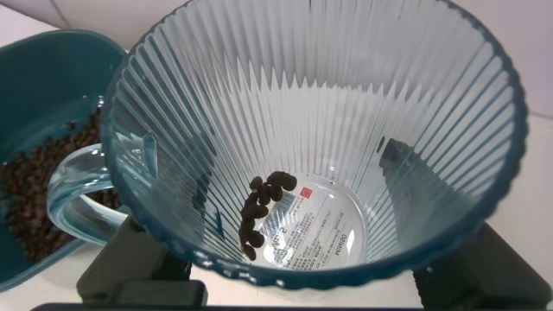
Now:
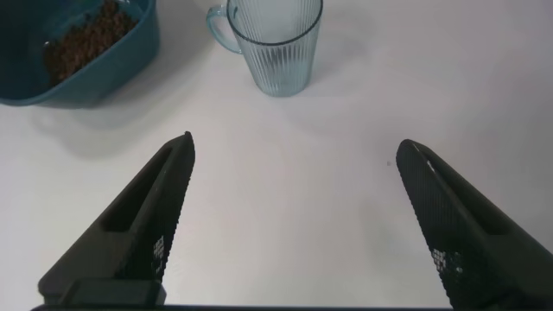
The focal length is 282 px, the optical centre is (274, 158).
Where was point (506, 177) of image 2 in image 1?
out of view
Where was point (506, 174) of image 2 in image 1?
out of view
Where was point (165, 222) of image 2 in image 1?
on the gripper
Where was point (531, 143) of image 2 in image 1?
out of view
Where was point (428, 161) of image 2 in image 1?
on the gripper
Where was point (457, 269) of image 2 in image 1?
on the gripper
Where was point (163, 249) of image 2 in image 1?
on the gripper
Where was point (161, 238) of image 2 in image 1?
on the gripper
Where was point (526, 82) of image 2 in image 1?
out of view
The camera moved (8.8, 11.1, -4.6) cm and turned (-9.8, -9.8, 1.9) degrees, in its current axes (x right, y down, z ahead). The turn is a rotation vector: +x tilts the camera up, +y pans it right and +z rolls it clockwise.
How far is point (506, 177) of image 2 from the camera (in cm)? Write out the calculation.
In image 1: out of view, so can't triangulate
Depth ≈ 29.2 cm
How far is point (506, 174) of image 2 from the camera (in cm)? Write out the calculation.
In image 1: out of view, so can't triangulate
Depth ≈ 29.3 cm
